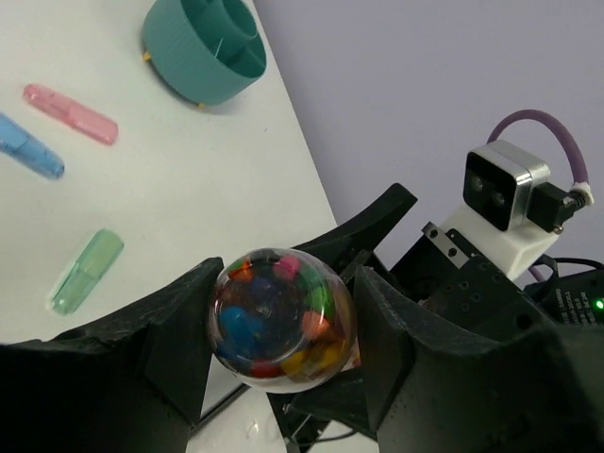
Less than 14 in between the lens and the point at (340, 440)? Nope.
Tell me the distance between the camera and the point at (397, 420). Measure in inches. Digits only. 3.1
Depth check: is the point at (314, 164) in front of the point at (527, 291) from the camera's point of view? Nope.
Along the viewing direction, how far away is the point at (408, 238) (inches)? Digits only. 28.2
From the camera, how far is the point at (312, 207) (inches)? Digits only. 27.0
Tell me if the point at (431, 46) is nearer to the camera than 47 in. Yep.
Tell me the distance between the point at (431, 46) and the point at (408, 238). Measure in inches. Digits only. 13.5
